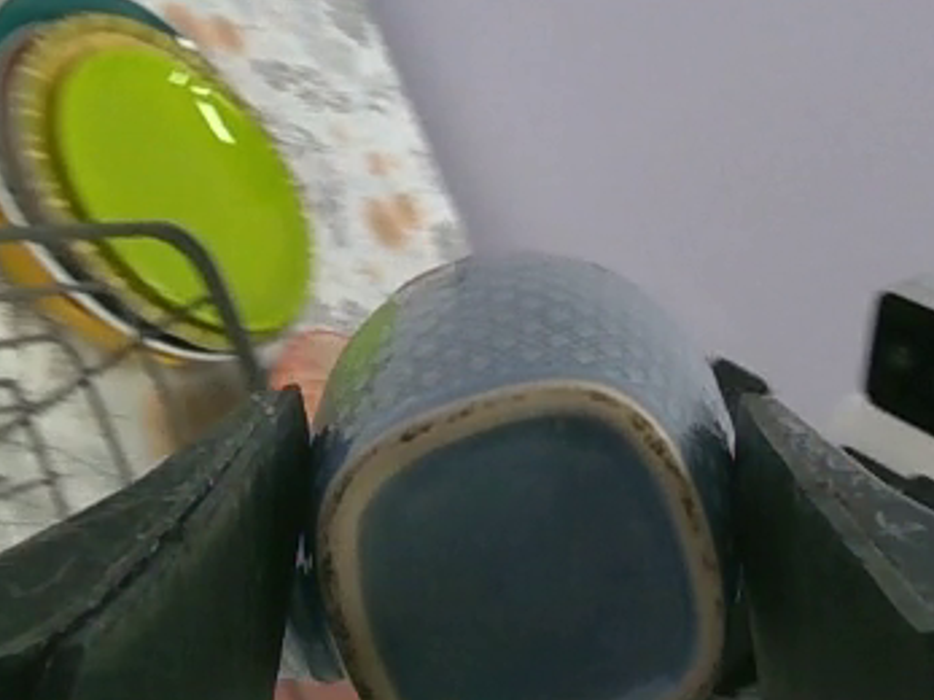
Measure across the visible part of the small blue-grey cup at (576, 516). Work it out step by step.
Actual size ≈ 4.5 cm
Endpoints: (315, 521), (727, 514)
Size in pixels = √((727 − 315)² + (521 − 514)²) = 412 px
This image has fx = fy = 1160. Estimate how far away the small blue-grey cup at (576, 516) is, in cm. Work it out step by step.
Distance from the camera = focal length × actual size / size in pixels = 1160 × 4.5 / 412 = 12.7 cm
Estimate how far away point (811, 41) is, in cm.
81.1
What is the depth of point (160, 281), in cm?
49.6
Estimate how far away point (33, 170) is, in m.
0.472
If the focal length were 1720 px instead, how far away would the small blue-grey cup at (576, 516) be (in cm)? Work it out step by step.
Distance from the camera = focal length × actual size / size in pixels = 1720 × 4.5 / 412 = 18.8 cm
